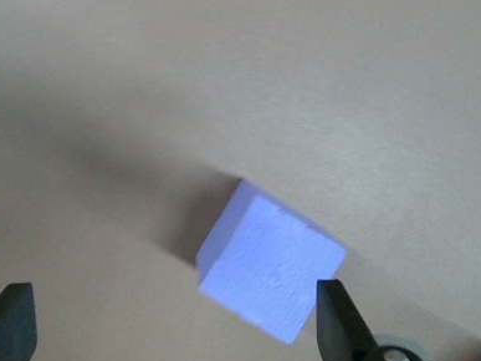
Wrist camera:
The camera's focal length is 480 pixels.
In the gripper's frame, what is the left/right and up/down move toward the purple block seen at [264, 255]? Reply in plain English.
Shift 42mm right and 27mm down.
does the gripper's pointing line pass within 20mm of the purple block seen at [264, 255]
Nope
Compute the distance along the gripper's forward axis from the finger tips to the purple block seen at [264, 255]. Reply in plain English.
89mm forward.
